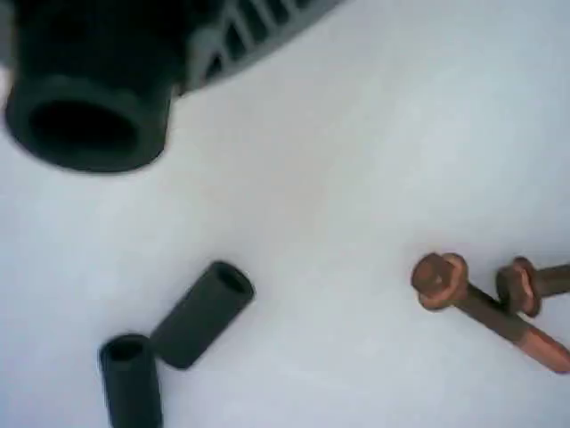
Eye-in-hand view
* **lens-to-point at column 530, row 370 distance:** 231 millimetres
